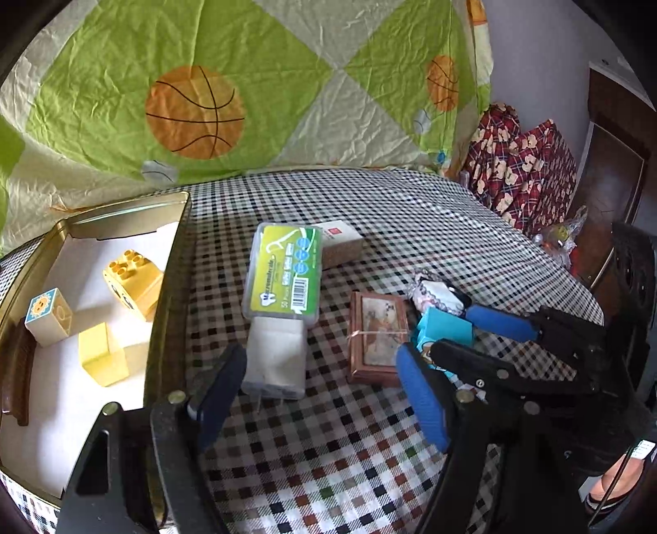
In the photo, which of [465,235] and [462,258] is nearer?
[462,258]

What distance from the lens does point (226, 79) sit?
0.848 feet

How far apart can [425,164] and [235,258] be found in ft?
1.791

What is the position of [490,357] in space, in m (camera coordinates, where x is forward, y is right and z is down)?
(0.107, 0.090, 0.041)

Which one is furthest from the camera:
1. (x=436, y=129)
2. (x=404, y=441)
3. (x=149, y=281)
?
(x=436, y=129)

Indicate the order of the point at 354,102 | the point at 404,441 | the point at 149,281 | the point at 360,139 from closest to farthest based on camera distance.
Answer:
the point at 404,441 → the point at 149,281 → the point at 354,102 → the point at 360,139

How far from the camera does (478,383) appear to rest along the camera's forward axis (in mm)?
104

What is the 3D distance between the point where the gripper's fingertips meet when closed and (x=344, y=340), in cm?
5.0

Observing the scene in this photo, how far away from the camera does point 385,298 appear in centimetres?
18.9

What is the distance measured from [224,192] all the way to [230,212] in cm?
6.7

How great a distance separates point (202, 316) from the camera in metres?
0.176

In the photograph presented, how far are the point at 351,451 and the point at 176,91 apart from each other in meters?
0.439

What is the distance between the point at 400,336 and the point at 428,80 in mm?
579

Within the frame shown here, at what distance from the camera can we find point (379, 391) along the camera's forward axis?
148 millimetres

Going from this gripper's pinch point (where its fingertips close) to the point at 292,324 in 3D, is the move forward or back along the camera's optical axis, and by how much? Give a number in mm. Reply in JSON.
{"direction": "forward", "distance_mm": 25}

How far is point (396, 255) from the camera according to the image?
26.9 cm

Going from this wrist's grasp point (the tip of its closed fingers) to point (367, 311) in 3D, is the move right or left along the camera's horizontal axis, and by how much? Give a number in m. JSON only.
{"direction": "right", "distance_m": 0.033}

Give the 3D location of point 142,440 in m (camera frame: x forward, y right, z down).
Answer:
(0.055, -0.060, 0.053)

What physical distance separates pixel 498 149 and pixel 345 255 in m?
0.753

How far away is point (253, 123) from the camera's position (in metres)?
0.328

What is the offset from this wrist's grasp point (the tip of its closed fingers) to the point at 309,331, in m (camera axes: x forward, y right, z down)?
(0.049, -0.008, 0.002)

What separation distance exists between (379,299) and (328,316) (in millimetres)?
41

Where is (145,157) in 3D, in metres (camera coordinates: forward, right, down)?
(0.279, -0.267, -0.187)

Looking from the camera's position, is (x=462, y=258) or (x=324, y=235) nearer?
(x=324, y=235)

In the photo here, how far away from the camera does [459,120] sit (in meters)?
0.539

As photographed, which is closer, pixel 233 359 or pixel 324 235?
pixel 233 359

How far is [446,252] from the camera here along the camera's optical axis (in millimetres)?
291
